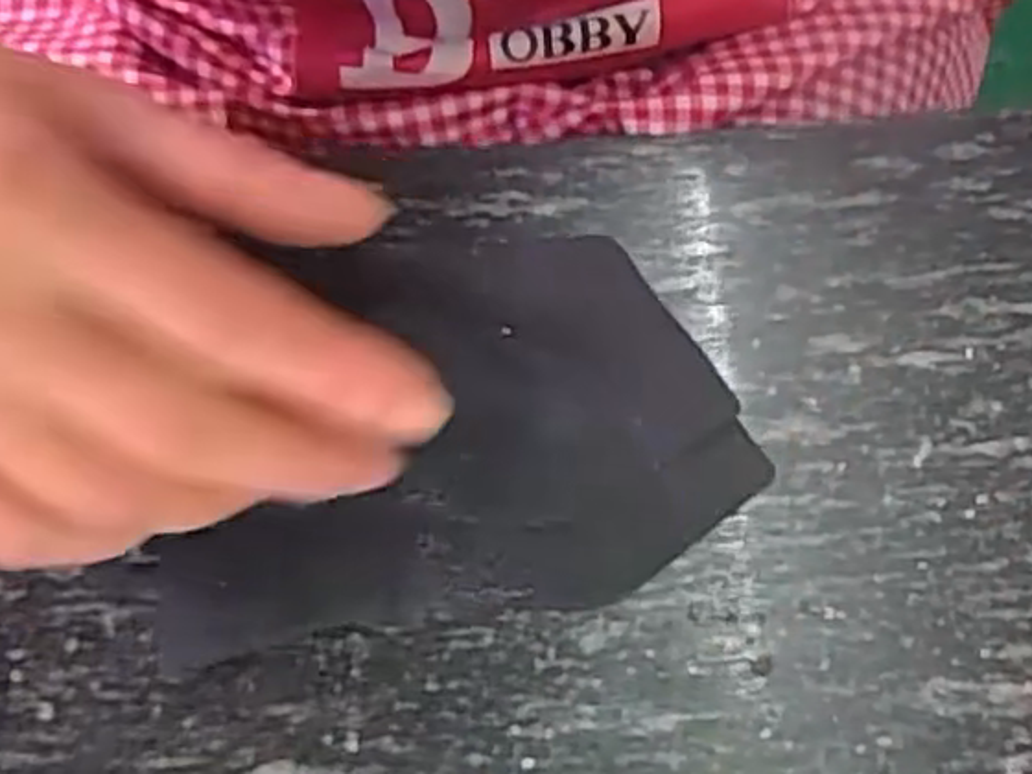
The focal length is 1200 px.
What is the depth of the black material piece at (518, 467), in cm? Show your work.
Opposite edges: (154, 566), (775, 471)
Real span ≈ 13.7 cm
Apparent span = √((775 - 154)² + (566 - 471)²) = 628 px
Distance from the camera = focal length × real span / apparent span = 1200 × 13.7 / 628 = 26.2 cm
